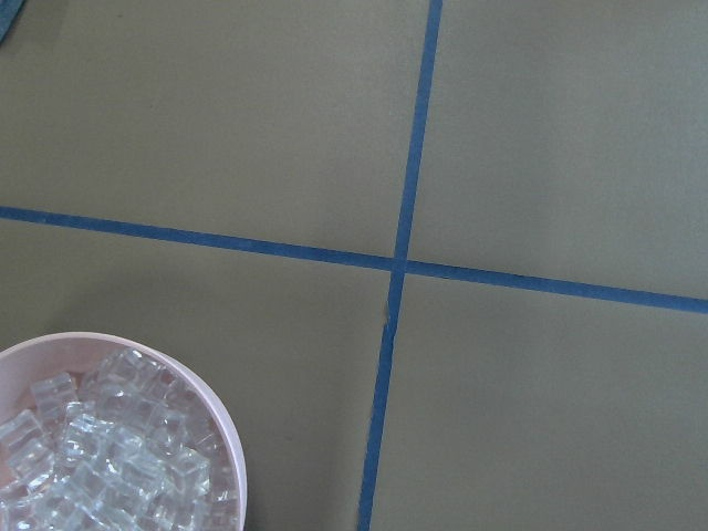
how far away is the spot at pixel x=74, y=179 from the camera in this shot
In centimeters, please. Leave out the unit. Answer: 42
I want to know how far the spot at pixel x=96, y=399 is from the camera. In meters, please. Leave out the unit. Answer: 0.34
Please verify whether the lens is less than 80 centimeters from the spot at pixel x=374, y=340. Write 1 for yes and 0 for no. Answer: 1
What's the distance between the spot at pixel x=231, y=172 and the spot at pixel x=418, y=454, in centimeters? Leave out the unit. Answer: 26
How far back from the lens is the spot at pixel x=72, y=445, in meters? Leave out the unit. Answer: 0.33
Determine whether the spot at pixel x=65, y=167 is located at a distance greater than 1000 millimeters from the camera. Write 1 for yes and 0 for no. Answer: 0
